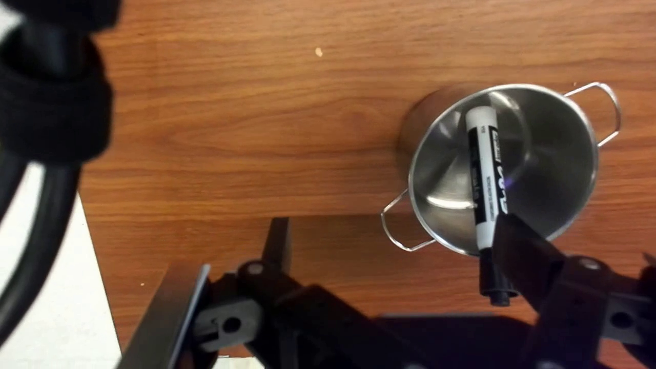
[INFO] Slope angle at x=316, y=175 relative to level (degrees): 0 degrees
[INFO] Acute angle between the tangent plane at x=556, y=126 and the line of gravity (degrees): 5 degrees
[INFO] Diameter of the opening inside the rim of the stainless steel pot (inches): 3.5 inches
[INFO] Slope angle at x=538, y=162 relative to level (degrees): 86 degrees
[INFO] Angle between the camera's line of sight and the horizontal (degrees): 72 degrees
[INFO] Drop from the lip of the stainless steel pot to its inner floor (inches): 2.6 inches
